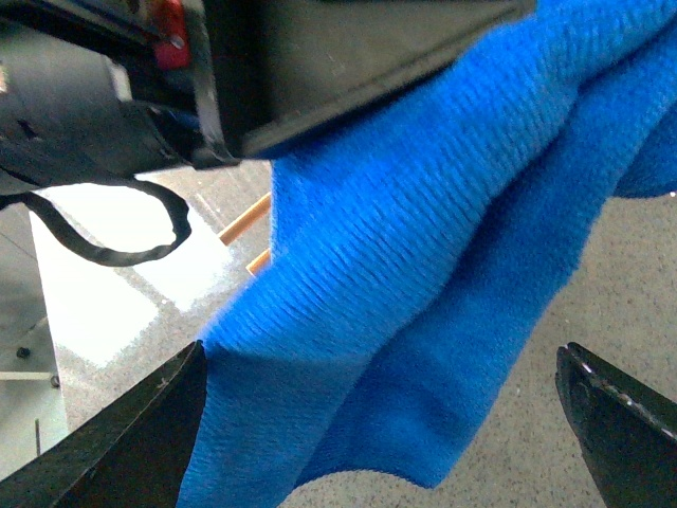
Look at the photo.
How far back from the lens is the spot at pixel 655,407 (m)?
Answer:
about 0.075 m
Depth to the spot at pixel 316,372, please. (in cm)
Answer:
about 10.2 cm
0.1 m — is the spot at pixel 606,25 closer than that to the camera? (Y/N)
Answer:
Y
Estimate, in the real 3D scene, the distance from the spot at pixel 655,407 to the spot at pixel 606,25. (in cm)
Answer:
about 6.7 cm
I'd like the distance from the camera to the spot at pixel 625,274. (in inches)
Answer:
about 15.3 in
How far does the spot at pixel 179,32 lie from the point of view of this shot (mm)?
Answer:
about 94 mm
